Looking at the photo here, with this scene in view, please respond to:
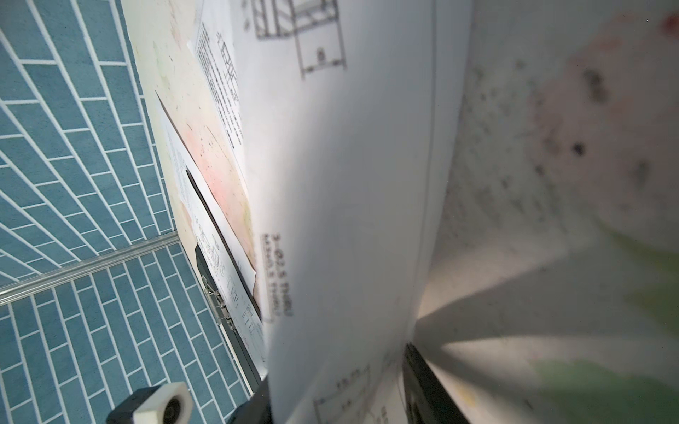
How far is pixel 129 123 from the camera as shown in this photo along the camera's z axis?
0.483 metres

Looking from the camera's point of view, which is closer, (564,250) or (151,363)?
(564,250)

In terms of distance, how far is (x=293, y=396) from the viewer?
0.056 metres

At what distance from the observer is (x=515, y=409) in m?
0.072

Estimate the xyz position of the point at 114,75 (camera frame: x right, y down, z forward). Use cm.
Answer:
(-39.2, -23.3, 40.6)

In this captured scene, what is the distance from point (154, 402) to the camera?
174 millimetres

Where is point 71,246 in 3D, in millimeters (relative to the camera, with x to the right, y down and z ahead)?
(-757, 65, 658)

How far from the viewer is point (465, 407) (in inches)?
3.42

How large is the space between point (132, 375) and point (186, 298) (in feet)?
0.736

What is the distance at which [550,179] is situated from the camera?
4.9 centimetres

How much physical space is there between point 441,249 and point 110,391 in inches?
38.96

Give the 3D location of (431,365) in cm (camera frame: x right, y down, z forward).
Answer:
(3.4, 5.3, 9.3)

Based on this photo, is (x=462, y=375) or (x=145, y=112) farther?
(x=145, y=112)

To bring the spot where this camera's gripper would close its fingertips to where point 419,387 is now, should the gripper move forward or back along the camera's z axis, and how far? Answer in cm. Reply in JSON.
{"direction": "back", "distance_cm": 2.6}

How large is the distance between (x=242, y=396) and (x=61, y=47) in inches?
34.78

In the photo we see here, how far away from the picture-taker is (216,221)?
11.97 inches

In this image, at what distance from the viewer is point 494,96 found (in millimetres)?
52

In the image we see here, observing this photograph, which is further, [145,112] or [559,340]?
[145,112]

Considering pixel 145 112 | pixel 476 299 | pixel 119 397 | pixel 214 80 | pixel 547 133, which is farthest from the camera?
pixel 119 397

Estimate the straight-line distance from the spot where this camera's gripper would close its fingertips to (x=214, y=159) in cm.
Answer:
21.0

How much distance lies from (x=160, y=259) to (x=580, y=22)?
106.9 centimetres

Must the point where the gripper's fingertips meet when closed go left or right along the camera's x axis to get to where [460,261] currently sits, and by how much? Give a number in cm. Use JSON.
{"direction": "right", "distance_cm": 3.5}

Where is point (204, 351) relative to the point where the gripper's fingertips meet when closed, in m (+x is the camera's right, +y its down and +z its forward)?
(-0.458, 0.350, 0.687)

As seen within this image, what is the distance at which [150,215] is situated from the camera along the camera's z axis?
2.429 ft

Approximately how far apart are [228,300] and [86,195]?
1.525 feet

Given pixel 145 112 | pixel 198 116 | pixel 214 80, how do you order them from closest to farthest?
pixel 214 80 < pixel 198 116 < pixel 145 112

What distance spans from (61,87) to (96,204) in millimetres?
317
